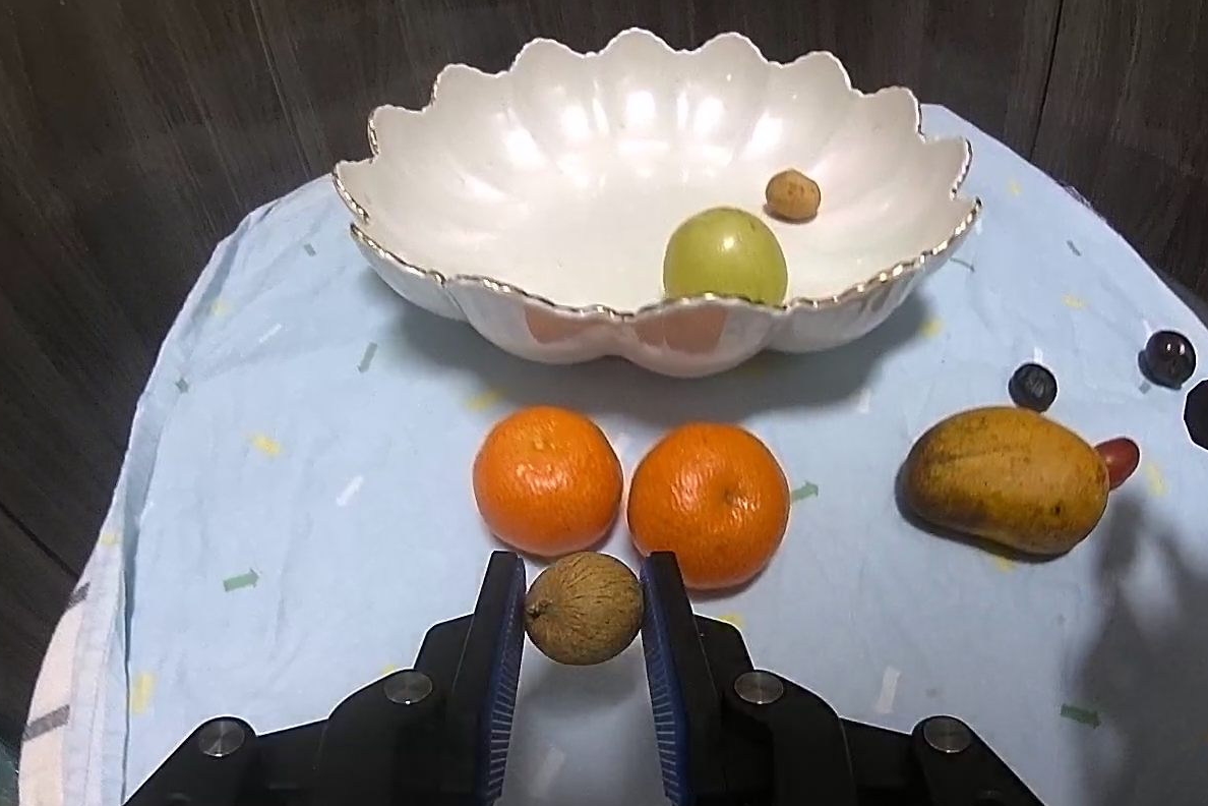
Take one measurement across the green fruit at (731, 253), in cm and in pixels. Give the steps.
Actual size ≈ 4.4 cm
Edge pixels: (666, 250), (784, 257)
Size in pixels = sqrt((784 - 666)^2 + (257 - 250)^2) = 118 px
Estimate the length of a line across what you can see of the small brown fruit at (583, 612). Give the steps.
Actual size ≈ 2.1 cm
Edge pixels: (583, 553), (583, 665)
Size in pixels = 665 - 553 = 112 px
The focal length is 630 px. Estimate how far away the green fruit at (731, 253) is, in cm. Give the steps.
Distance from the camera = focal length * actual size / size in pixels = 630 * 4.4 / 118 = 23.5 cm
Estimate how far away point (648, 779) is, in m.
0.14
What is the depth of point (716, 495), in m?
0.16
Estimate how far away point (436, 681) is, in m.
0.08
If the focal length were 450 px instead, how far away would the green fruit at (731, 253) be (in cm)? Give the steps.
Distance from the camera = focal length * actual size / size in pixels = 450 * 4.4 / 118 = 16.8 cm
